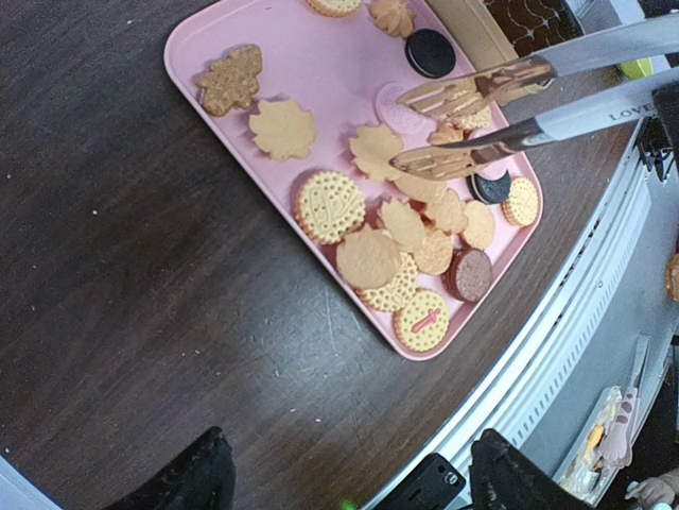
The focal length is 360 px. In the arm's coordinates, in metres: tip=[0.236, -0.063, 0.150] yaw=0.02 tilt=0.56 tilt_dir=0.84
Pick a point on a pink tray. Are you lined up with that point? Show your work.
Pink tray: pixel (213, 44)
Going straight down, the gripper lands at: (265, 340)
Offset right in the image ≈ -0.043 m
Offset up in the image ≈ 0.199 m
Image right, in the arm's axes = (cos(yaw), sin(yaw)) = (cos(0.02), sin(0.02)) = (1.000, 0.020)
Image up, in the arm's axes = (-sin(yaw), cos(yaw)) = (-0.020, 1.000)
Move = offset right × image right + offset up × image up = -0.043 × (1.000, 0.020) + 0.199 × (-0.020, 1.000) = (-0.047, 0.198) m
Target = tip + move = (0.236, -0.063) + (-0.047, 0.198) = (0.189, 0.135) m
Length of the move = √((-0.047)² + 0.198²) = 0.204 m
Lined up (within 0.02 m)? 0.204 ≥ 0.02, so no
